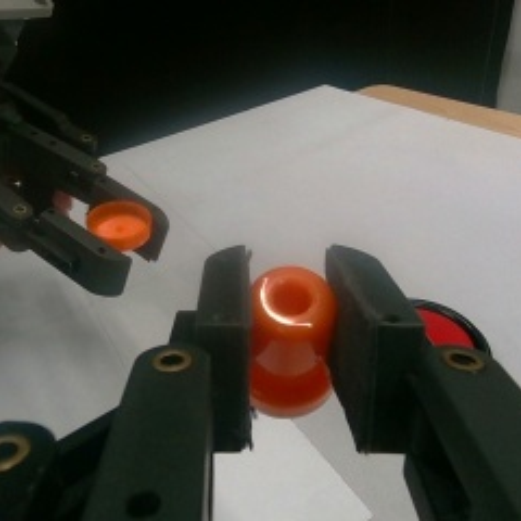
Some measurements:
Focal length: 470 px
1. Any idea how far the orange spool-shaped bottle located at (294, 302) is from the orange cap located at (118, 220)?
12.0 centimetres
